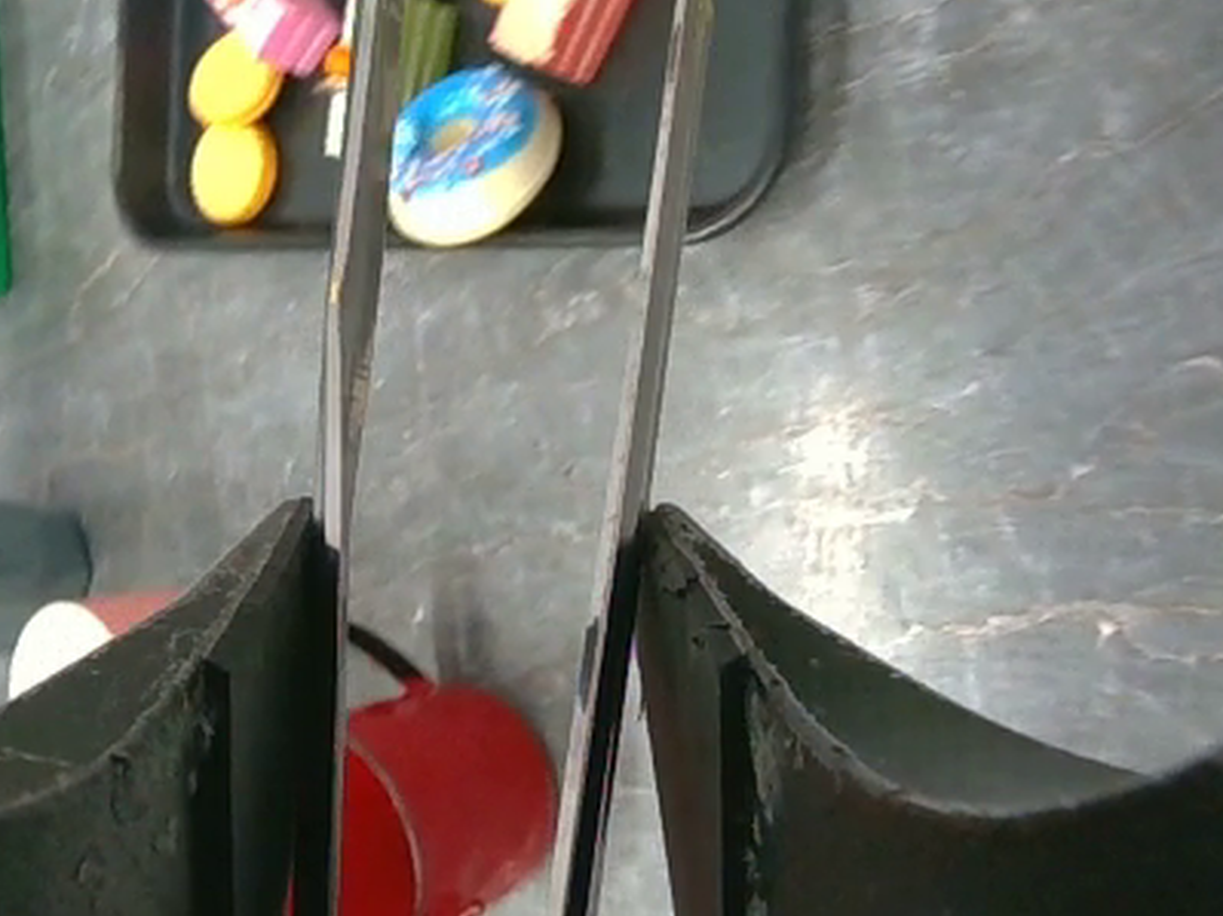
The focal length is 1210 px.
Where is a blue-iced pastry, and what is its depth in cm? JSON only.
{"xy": [479, 139], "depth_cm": 41.7}
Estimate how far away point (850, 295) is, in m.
0.383
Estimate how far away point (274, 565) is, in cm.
11.9
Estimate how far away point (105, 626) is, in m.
0.456
